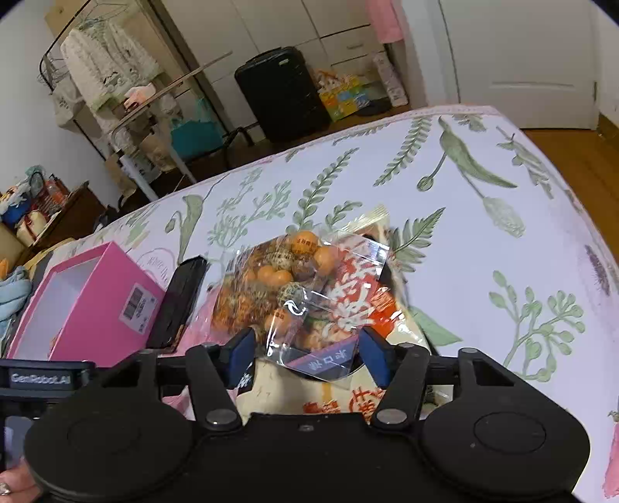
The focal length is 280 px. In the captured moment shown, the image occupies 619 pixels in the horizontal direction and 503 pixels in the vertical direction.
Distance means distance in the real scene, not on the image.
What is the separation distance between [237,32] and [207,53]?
0.22m

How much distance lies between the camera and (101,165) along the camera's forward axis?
5.221 ft

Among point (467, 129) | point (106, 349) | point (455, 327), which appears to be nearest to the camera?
point (455, 327)

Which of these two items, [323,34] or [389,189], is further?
[323,34]

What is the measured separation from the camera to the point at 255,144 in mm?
1749

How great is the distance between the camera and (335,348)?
0.16 m

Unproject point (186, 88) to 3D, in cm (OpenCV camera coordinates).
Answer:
(-76.7, -114.4, 146.7)

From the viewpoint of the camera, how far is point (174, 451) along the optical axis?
0.140ft

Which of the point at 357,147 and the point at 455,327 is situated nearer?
the point at 455,327

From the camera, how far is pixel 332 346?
159 mm

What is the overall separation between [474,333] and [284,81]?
1.59 meters

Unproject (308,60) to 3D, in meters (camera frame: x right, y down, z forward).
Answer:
(0.012, -1.262, 1.437)

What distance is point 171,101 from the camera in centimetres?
149.7

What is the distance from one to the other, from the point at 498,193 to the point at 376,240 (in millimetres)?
157

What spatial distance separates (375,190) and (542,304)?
0.683ft

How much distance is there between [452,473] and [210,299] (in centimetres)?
28.4

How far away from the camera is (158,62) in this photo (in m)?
1.31

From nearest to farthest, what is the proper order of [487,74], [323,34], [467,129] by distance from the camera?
[467,129] → [487,74] → [323,34]

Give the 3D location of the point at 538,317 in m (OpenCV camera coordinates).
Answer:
(0.165, 0.035, 0.156)

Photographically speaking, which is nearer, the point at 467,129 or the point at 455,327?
the point at 455,327

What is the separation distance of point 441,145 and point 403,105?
153.4 cm

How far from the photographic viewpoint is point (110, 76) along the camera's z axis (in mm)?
1012

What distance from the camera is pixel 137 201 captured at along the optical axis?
5.460 ft
